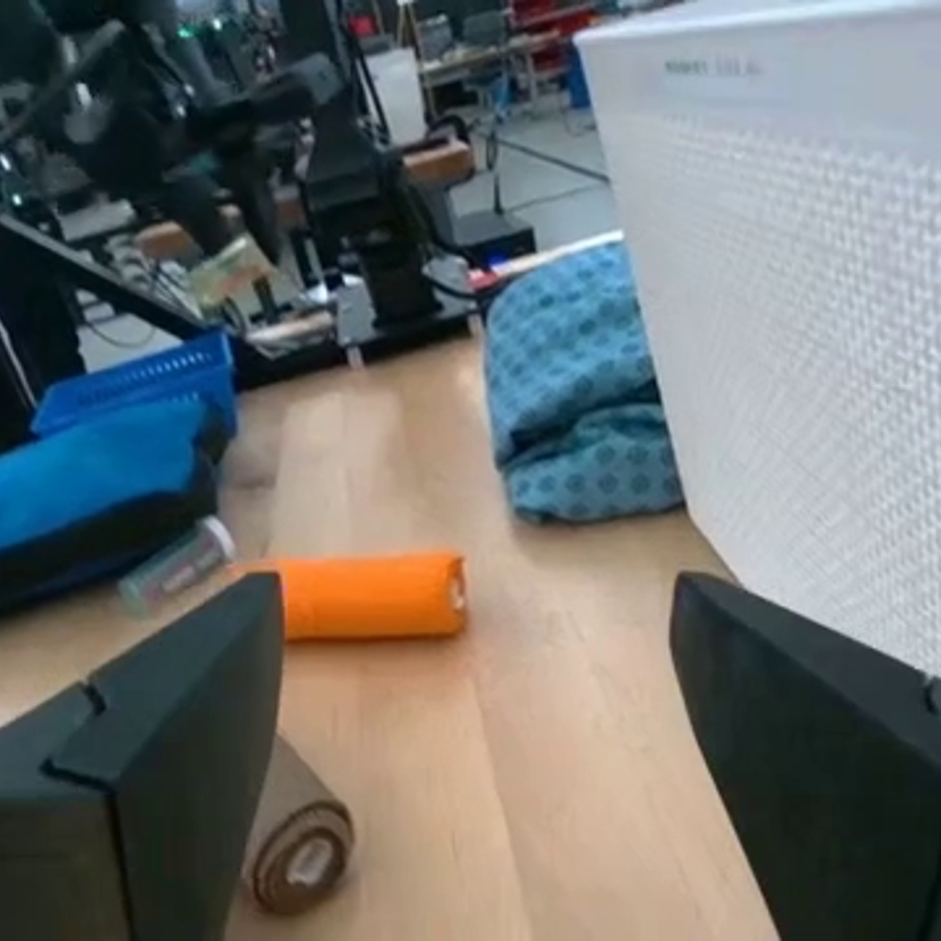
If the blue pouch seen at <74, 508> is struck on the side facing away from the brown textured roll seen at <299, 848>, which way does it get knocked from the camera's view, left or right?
right

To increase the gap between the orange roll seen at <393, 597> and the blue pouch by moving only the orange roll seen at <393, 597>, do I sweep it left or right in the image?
right

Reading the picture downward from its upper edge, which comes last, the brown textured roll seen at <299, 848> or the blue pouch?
the brown textured roll

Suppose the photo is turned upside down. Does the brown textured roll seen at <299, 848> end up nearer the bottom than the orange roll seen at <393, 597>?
no

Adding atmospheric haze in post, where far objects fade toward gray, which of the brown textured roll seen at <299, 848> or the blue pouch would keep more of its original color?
the brown textured roll

